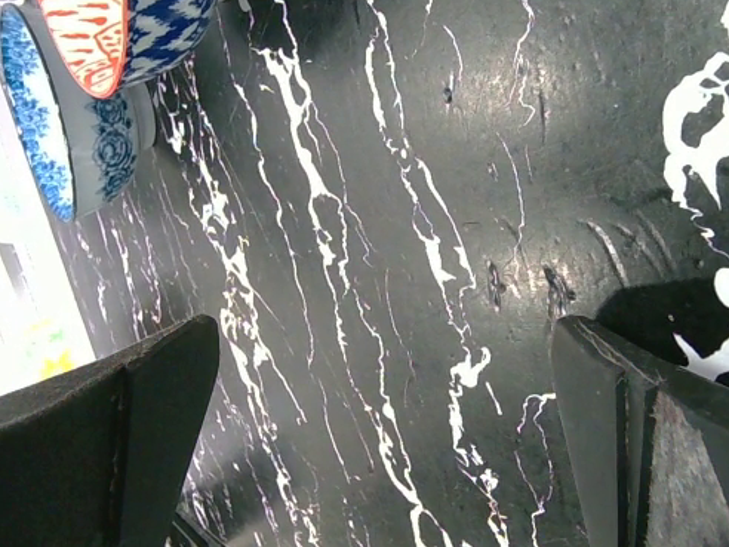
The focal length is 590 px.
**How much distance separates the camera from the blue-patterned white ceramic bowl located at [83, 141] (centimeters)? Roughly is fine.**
~29 cm.

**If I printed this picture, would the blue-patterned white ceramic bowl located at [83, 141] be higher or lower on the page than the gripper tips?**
Higher.

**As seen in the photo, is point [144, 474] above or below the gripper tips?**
Below.

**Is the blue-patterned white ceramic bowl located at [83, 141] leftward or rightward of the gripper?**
Left.

